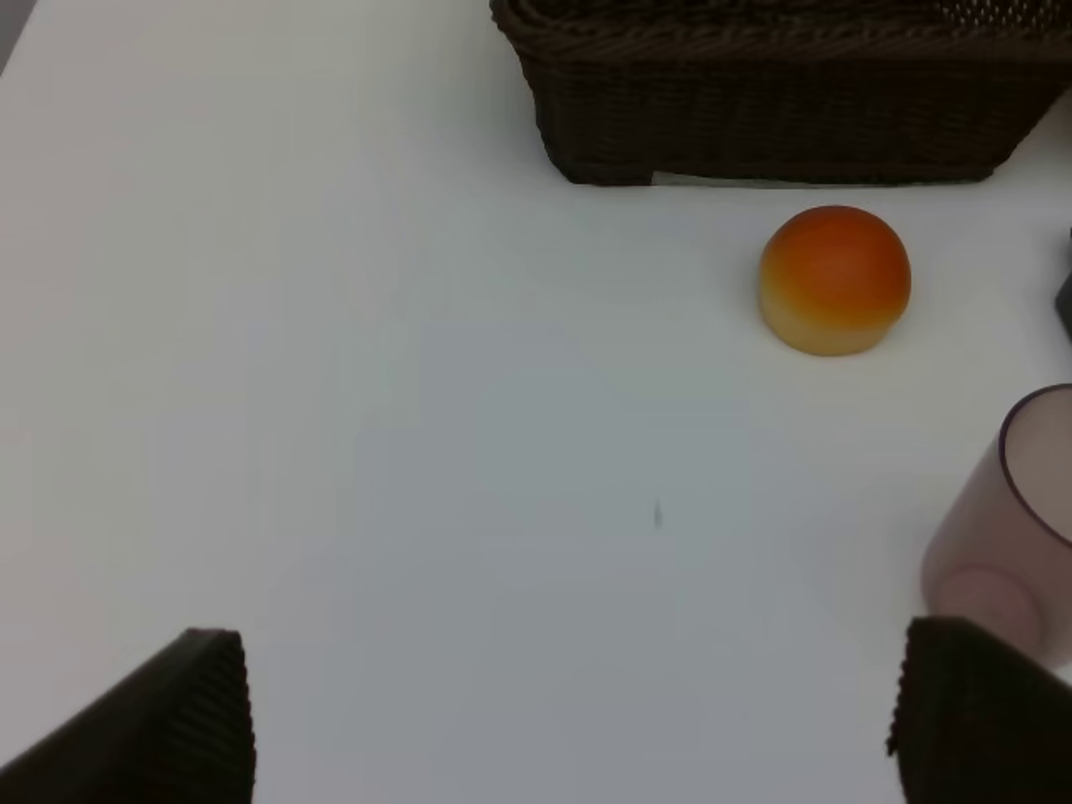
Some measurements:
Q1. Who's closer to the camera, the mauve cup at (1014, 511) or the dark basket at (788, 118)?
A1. The mauve cup.

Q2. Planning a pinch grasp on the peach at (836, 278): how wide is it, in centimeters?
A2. Approximately 6.5 centimeters.

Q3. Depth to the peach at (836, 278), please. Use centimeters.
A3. Approximately 44.0 centimeters.

